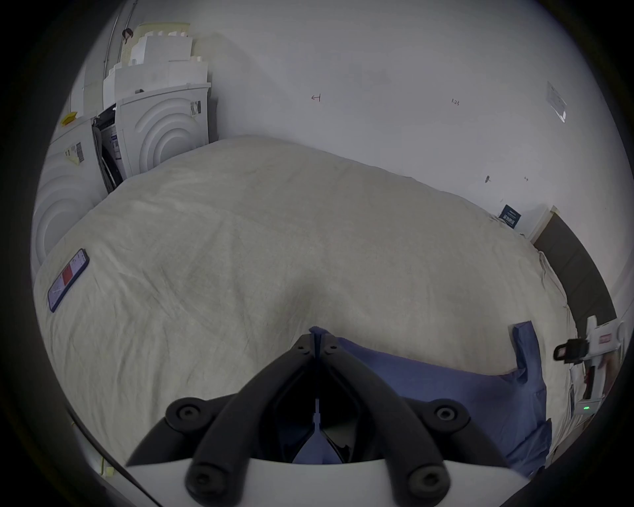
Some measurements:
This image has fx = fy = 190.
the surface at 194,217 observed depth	32.2 centimetres
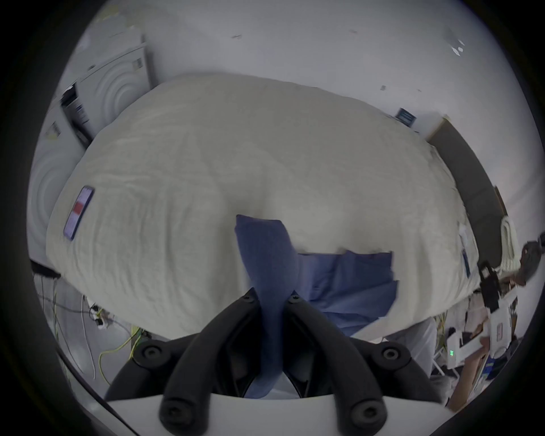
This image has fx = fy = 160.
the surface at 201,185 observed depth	32.4 centimetres
